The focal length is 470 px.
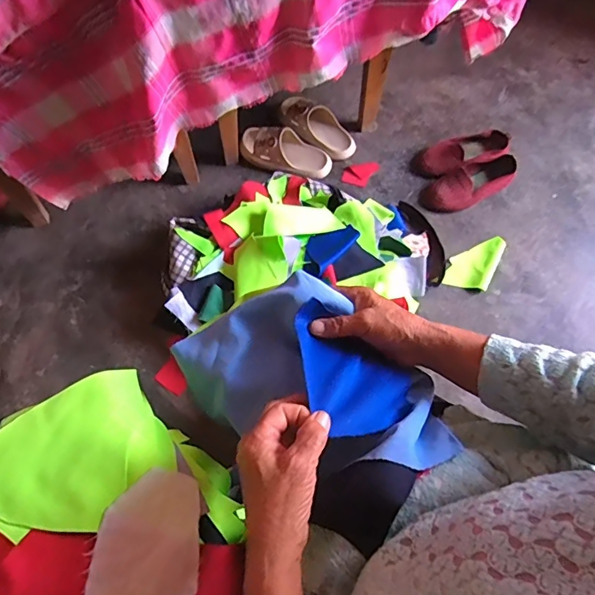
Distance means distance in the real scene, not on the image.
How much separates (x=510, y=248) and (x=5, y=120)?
100.7cm

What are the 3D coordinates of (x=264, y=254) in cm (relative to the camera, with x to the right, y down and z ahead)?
(-6.3, -8.2, 89.0)

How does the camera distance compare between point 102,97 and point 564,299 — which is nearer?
point 102,97

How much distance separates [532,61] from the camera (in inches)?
49.45

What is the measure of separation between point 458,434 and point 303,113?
879 mm

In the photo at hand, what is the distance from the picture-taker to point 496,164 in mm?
1072

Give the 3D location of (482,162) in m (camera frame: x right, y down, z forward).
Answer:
(0.423, -0.308, 1.076)

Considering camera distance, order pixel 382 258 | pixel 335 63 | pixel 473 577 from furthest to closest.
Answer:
pixel 382 258
pixel 335 63
pixel 473 577

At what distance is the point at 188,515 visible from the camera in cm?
40.8

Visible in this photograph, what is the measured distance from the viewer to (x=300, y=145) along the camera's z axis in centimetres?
110.4

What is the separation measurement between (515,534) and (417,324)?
226mm

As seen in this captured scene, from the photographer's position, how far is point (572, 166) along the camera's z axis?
3.678 feet

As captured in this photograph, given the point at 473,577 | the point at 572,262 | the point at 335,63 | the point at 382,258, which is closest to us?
the point at 473,577

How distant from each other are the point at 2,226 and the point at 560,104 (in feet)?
4.508

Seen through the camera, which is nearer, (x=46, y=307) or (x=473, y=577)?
(x=473, y=577)

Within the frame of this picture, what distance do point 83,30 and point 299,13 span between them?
1.032 feet

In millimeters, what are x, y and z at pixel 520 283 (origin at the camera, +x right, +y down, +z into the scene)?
(472, -29, 1000)

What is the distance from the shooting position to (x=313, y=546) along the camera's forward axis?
399mm

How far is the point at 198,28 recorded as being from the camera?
0.686 meters

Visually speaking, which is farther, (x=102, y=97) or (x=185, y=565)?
(x=102, y=97)

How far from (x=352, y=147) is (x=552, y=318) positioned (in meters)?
0.585

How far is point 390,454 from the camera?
0.392 m

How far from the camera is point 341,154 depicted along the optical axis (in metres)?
1.121
